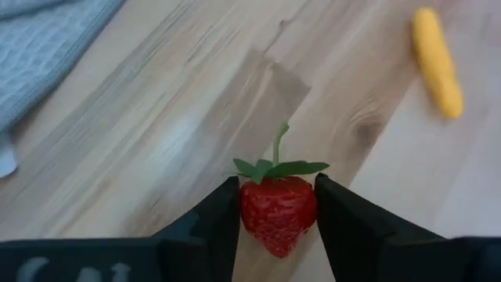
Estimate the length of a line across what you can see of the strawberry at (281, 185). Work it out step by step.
Actual size ~ 3.7 cm
Edges: (244, 224), (305, 161)
Size in pixels = sqrt((305 - 244)**2 + (224 - 161)**2) = 88 px
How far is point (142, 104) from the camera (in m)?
0.13
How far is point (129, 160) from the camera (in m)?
0.12
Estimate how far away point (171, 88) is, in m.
0.13
